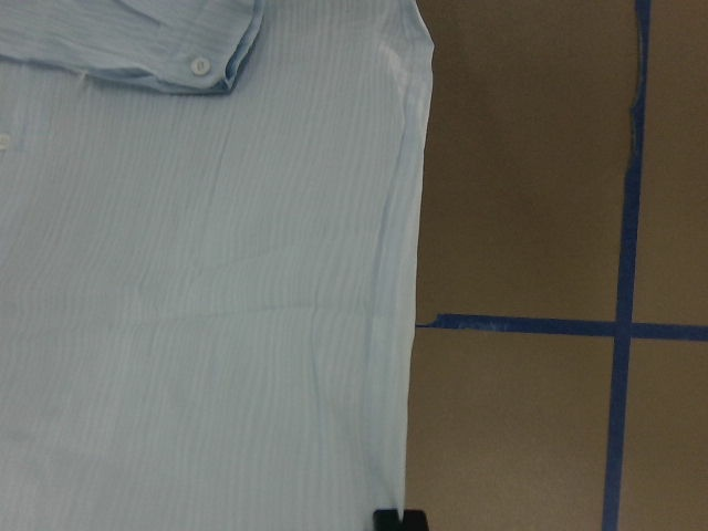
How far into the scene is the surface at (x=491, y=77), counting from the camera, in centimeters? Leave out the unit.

33.1

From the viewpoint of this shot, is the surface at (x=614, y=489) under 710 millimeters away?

Yes.

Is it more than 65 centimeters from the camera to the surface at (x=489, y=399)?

No.

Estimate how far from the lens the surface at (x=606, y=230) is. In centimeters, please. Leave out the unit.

32.7

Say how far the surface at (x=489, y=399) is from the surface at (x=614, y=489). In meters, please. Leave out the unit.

0.097

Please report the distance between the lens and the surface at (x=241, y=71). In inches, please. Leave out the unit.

13.5

